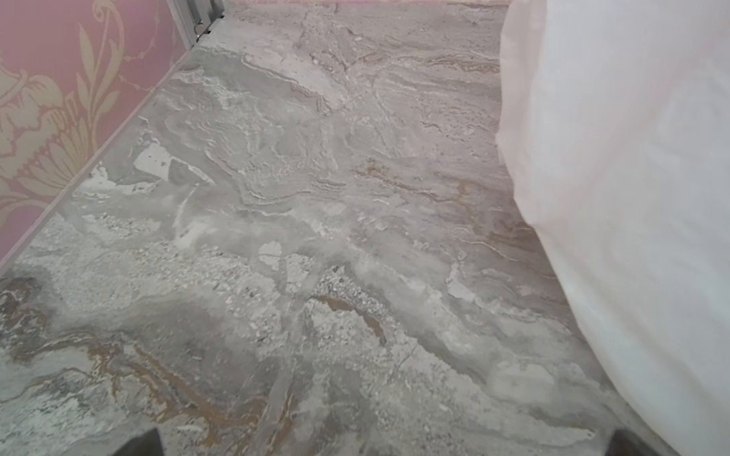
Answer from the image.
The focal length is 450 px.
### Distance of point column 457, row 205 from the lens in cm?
24.4

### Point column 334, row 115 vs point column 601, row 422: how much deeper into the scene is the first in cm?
16.7

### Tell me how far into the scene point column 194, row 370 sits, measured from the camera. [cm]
22.6

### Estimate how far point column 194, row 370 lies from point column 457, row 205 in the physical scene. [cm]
15.2

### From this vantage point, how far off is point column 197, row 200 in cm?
30.7

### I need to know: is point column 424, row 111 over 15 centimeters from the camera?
Yep.

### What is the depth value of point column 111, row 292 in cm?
27.2

